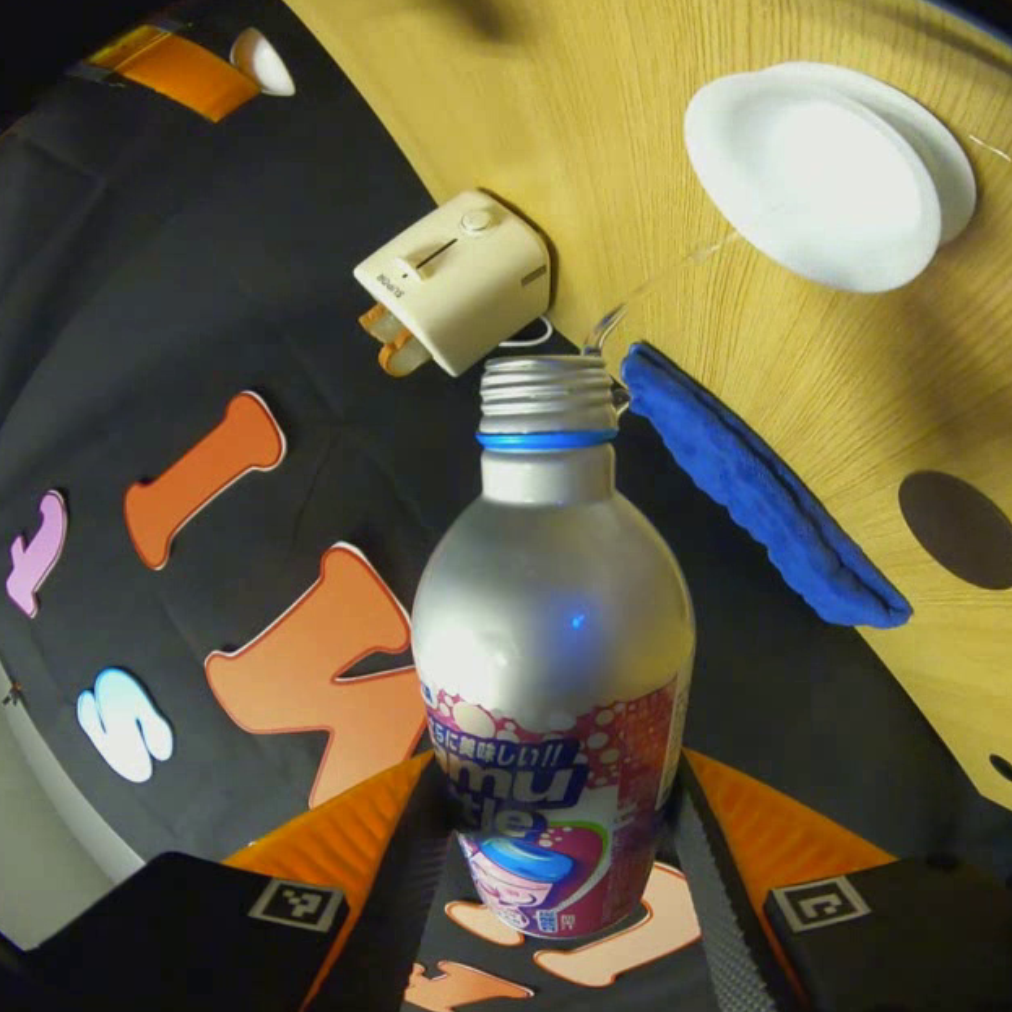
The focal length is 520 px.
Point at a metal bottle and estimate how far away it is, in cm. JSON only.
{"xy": [554, 614], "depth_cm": 8.9}
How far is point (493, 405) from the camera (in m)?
0.10
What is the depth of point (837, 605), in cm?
42.6
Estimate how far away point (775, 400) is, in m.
0.34
